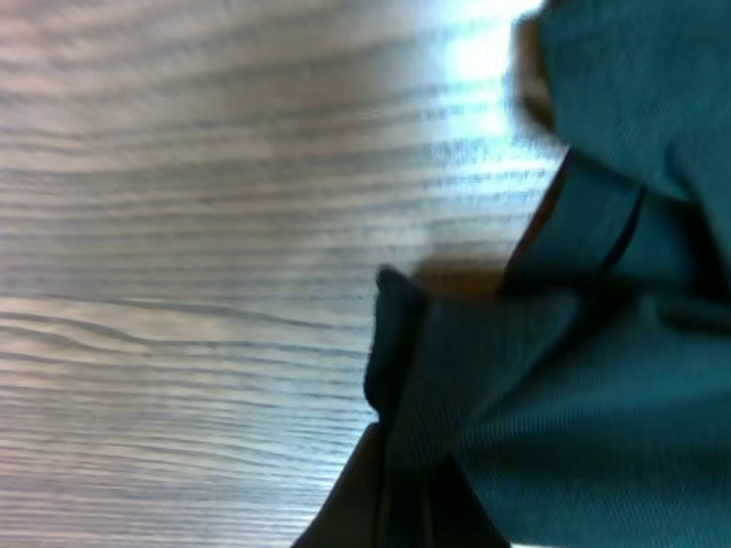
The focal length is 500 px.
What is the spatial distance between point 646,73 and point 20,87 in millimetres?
172

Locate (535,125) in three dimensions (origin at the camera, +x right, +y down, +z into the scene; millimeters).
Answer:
(49, -43, 138)

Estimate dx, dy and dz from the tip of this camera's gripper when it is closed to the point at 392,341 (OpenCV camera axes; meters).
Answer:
(0.002, -0.012, 0.065)

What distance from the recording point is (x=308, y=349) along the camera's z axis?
6.56 inches

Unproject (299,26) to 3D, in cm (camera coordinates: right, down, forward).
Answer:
(-1.7, -6.6, 13.4)

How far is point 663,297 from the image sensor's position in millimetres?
143

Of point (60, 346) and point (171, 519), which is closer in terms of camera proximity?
point (60, 346)

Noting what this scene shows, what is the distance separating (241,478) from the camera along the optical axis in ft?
0.613

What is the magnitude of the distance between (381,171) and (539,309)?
2.51 inches

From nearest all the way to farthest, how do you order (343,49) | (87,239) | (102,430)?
(343,49) < (87,239) < (102,430)

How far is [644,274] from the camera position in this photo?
0.144 meters

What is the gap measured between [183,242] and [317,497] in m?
0.106

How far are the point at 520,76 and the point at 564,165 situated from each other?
0.093 ft

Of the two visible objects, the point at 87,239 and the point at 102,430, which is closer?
the point at 87,239

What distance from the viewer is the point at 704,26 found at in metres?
0.124

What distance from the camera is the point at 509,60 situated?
0.133 metres

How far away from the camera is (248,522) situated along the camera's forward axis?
0.636 feet

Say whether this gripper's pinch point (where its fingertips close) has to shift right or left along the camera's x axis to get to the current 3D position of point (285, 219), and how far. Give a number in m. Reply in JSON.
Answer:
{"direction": "left", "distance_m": 0.031}

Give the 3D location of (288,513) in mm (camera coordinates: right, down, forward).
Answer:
(-29, 92, 192)

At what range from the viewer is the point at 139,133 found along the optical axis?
5.76 inches

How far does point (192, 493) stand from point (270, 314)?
0.082 metres

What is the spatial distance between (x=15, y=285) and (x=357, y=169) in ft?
0.374

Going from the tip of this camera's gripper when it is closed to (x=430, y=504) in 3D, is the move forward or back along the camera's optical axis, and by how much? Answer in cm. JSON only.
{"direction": "back", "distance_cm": 3.2}

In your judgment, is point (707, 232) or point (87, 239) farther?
point (87, 239)

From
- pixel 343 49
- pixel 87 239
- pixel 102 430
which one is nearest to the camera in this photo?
pixel 343 49

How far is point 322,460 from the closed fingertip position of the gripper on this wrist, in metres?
0.096

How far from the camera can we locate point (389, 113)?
0.459 ft
